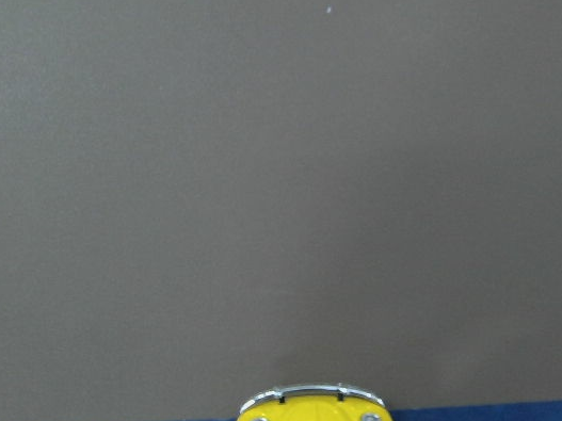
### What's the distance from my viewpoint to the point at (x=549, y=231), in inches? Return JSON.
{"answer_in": 6.5}

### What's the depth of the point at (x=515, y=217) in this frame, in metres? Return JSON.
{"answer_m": 0.166}

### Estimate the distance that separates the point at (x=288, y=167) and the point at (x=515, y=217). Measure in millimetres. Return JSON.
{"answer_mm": 78}

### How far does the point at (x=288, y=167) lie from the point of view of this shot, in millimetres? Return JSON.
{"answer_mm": 169}

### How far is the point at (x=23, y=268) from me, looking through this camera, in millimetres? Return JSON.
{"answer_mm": 168}

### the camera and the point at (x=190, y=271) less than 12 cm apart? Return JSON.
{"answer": false}

